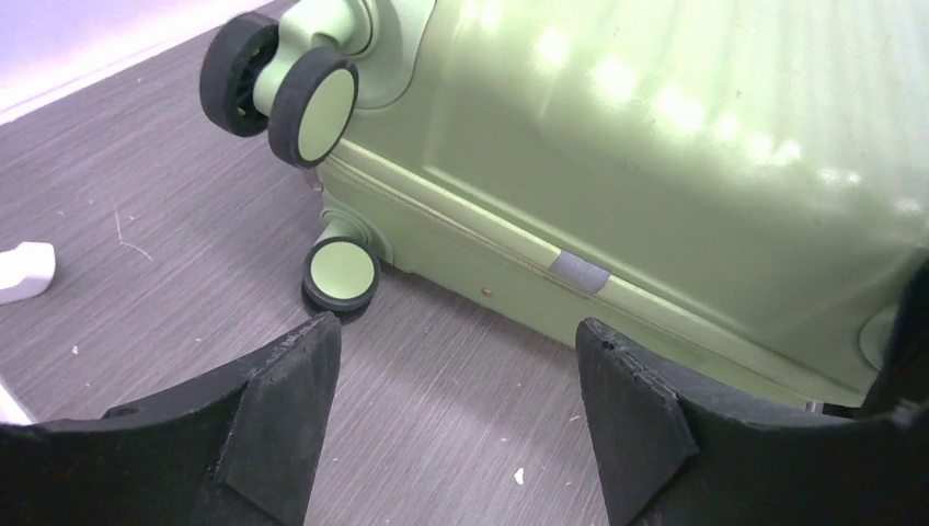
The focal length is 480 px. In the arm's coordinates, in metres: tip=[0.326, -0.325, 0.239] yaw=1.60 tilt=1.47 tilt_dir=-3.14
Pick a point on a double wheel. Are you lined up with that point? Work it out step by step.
Double wheel: pixel (305, 123)
Where the gripper would land if lowered vertically: (400, 464)
Offset right in the picture ≈ -0.063 m
Offset up in the picture ≈ 0.093 m
Picture right, in the arm's axes = (cos(yaw), sin(yaw)) = (cos(1.60), sin(1.60)) = (-0.029, 1.000)
Picture up, in the arm's axes = (-sin(yaw), cos(yaw)) = (-1.000, -0.029)
Move = offset right * picture right + offset up * picture up = -0.063 * (-0.029, 1.000) + 0.093 * (-1.000, -0.029) = (-0.091, -0.066) m
Target = tip + move = (0.326, -0.325) + (-0.091, -0.066) = (0.235, -0.391) m
Distance to move = sqrt((-0.091)^2 + (-0.066)^2) = 0.112 m
Lined up (within 0.02 m)? 0.112 >= 0.02, so no
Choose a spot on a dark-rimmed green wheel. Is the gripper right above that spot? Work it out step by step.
Dark-rimmed green wheel: pixel (243, 46)
Where the gripper would land if lowered vertically: (400, 464)
Offset right in the picture ≈ -0.091 m
Offset up in the picture ≈ 0.116 m
Picture right, in the arm's axes = (cos(yaw), sin(yaw)) = (cos(1.60), sin(1.60)) = (-0.029, 1.000)
Picture up, in the arm's axes = (-sin(yaw), cos(yaw)) = (-1.000, -0.029)
Move = offset right * picture right + offset up * picture up = -0.091 * (-0.029, 1.000) + 0.116 * (-1.000, -0.029) = (-0.113, -0.094) m
Target = tip + move = (0.326, -0.325) + (-0.113, -0.094) = (0.213, -0.419) m
Distance to move = sqrt((-0.113)^2 + (-0.094)^2) = 0.147 m
Lined up (within 0.02 m)? 0.147 >= 0.02, so no
